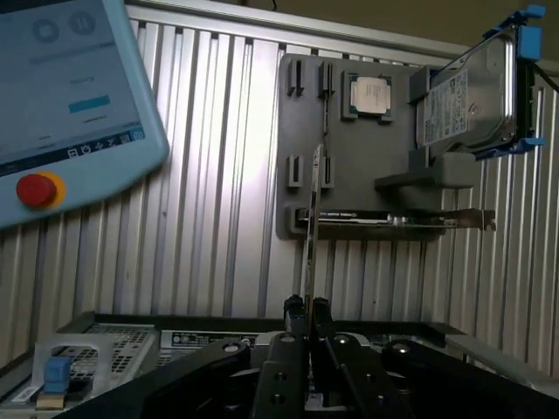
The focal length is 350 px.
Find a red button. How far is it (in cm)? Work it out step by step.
Position in the image: (36, 189)
Edges: (36, 175), (36, 206)
Size in the image = 206 - 175 = 31 px
True size ≈ 2.9 cm
Depth = focal length × true size / size in the image = 350 × 2.9 / 31 = 32.7 cm
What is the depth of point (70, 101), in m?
0.33
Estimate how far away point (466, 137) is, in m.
0.32
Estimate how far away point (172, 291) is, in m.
0.38
